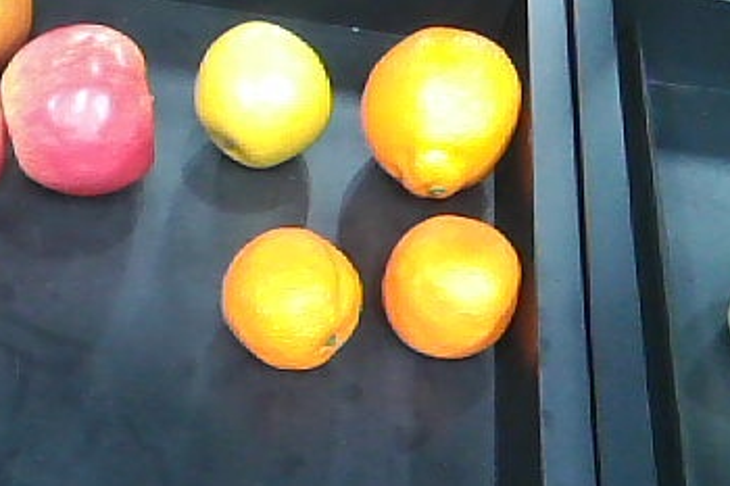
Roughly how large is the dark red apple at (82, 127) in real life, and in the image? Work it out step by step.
Actual span ~ 9.1 cm
Edges: (63, 29), (96, 194)
Apparent span = sqrt((96 - 63)**2 + (194 - 29)**2) = 168 px
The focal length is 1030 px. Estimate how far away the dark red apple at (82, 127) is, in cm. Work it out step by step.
Depth = focal length * actual span / apparent span = 1030 * 9.1 / 168 = 55.8 cm
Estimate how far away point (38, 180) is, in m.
0.60
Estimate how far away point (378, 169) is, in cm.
66.5
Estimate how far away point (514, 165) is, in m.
0.61
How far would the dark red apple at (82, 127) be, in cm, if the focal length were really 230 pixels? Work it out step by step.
Depth = focal length * actual span / apparent span = 230 * 9.1 / 168 = 12.5 cm
